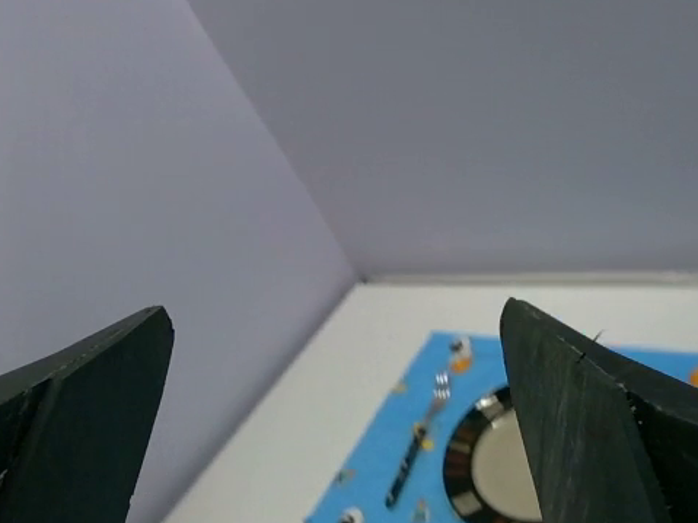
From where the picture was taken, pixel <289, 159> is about 1.101 meters away.
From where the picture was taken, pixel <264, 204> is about 1.062 meters away.
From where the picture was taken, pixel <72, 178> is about 0.833 meters away.
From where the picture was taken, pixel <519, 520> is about 0.600 meters away.
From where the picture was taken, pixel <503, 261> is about 0.979 meters away.
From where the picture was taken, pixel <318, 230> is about 1.150 meters away.
